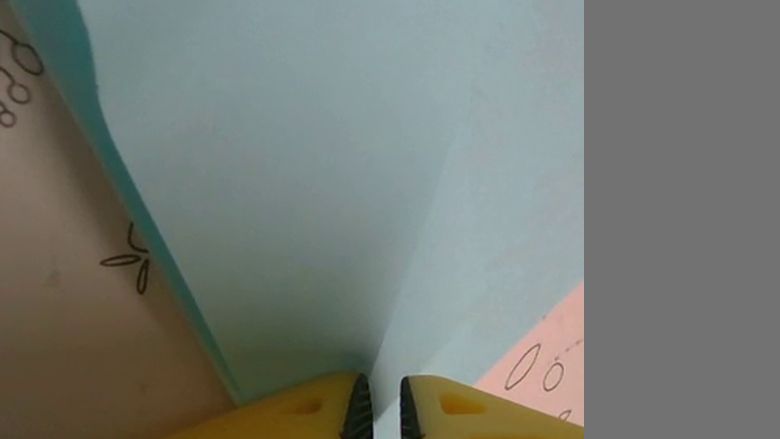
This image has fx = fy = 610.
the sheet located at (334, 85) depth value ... 8 centimeters.
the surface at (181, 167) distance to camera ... 7 centimeters.
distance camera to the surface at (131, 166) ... 7 centimeters.
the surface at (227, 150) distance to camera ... 7 centimeters.
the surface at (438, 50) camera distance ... 9 centimeters.
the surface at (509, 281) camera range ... 11 centimeters.
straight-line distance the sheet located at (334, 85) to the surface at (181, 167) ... 2 centimeters.
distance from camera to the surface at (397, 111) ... 9 centimeters.
